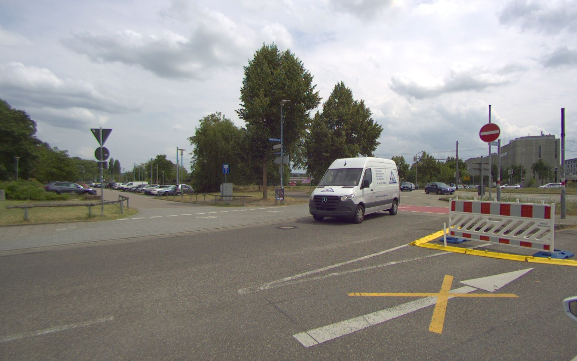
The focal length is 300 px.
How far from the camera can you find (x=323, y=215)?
12.5m

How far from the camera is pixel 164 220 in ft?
37.5

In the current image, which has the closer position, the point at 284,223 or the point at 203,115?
the point at 284,223

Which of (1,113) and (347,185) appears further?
(1,113)

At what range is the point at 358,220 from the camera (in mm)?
11206

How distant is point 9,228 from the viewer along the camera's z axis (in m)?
9.21

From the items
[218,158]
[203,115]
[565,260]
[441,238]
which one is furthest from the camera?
[203,115]

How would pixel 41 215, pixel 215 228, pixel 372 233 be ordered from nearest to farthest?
1. pixel 372 233
2. pixel 215 228
3. pixel 41 215

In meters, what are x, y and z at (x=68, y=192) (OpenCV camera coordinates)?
(-22.06, 0.93, 29.33)

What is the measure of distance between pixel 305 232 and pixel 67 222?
28.2 ft

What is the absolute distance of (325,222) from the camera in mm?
10921

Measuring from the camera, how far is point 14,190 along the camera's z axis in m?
23.6

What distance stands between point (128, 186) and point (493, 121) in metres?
61.2

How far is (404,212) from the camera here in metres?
14.4

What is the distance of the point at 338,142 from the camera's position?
28.9 meters

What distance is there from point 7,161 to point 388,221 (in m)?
77.2

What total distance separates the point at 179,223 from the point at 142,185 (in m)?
46.8

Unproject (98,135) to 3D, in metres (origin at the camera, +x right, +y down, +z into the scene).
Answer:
(-8.24, -1.92, 12.65)

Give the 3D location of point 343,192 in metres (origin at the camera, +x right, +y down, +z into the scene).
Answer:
(2.01, 0.36, 11.21)

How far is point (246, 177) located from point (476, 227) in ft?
110

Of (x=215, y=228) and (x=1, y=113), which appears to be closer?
(x=215, y=228)

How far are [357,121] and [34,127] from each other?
72.0m

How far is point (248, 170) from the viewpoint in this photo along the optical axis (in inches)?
1583
